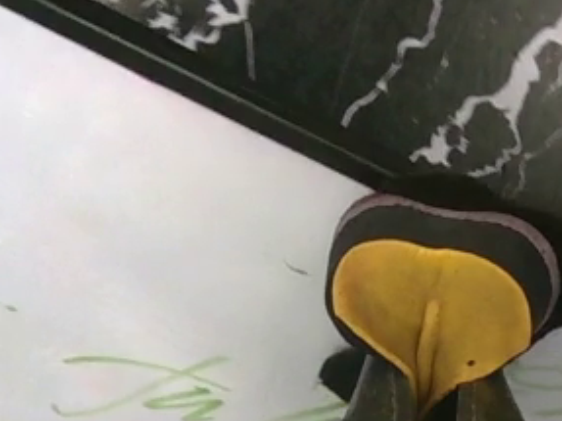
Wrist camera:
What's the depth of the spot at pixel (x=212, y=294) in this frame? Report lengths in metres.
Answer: 0.168m
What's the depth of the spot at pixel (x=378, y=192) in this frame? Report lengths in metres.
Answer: 0.134m
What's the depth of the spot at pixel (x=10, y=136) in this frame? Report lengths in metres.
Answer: 0.155m
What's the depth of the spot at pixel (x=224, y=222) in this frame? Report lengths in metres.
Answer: 0.153m
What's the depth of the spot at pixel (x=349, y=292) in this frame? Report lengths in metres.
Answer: 0.123m
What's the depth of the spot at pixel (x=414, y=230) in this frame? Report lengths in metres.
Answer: 0.121m
